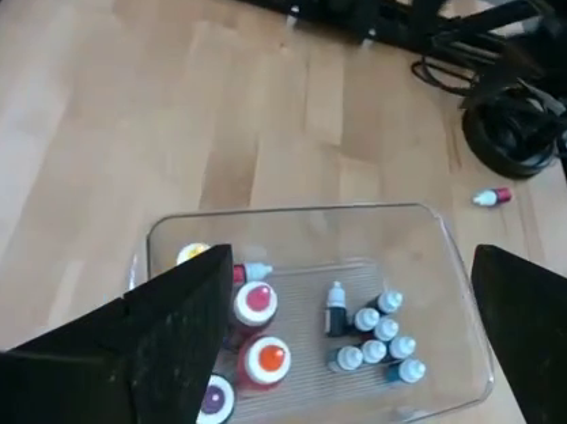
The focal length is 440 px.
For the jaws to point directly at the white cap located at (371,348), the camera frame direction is down.
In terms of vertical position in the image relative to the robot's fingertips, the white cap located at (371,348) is further down.
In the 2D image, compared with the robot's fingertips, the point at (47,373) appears lower.
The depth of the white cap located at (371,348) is 367 mm.
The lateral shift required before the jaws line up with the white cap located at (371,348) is 38 mm right.
